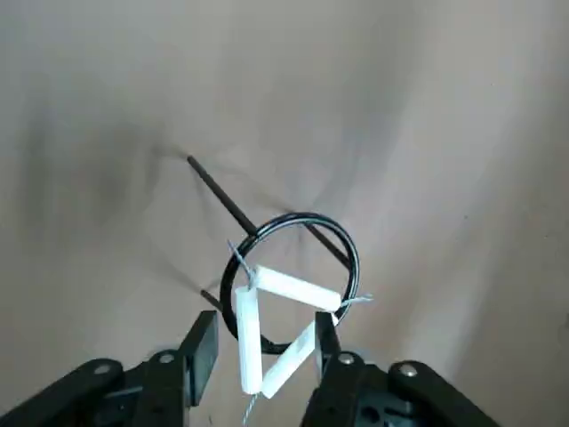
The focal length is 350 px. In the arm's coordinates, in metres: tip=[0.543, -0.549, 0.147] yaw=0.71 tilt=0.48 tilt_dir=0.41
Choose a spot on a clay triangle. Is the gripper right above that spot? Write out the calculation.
Clay triangle: pixel (298, 286)
Where the gripper would land: (262, 322)
Error right in the picture ~ 0.020 m
Error up in the picture ~ 0.014 m
Picture right, in the arm's axes = (cos(yaw), sin(yaw)) = (cos(0.71), sin(0.71)) = (0.758, 0.652)
Picture up, in the arm's axes = (-sin(yaw), cos(yaw)) = (-0.652, 0.758)
Move = error right * picture right + error up * picture up = 0.020 * (0.758, 0.652) + 0.014 * (-0.652, 0.758) = (0.006, 0.024) m
Target = tip + move = (0.543, -0.549) + (0.006, 0.024) = (0.549, -0.525) m
Length of the move = sqrt(0.006**2 + 0.024**2) = 0.025 m
Lined up (within 0.02 m)? 0.025 >= 0.02, so no
